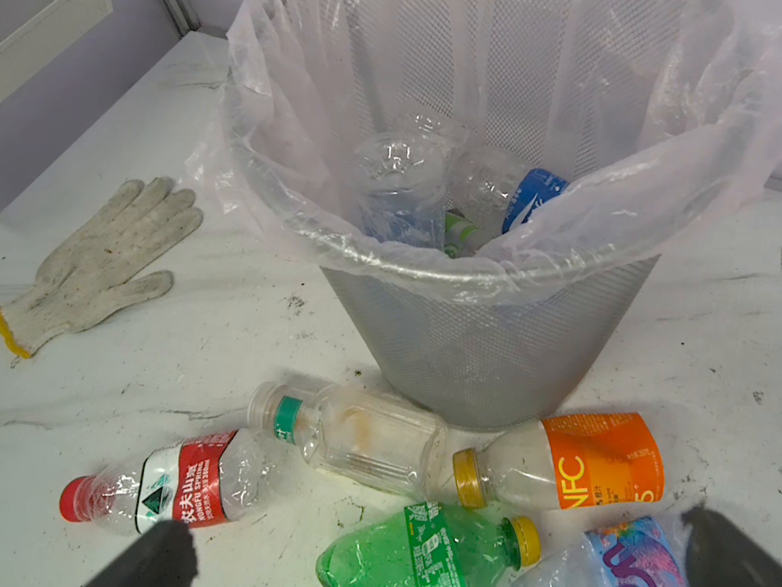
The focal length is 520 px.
* **finger-to-yellow cap at pixel [468, 479] gap (millimeters):** 306
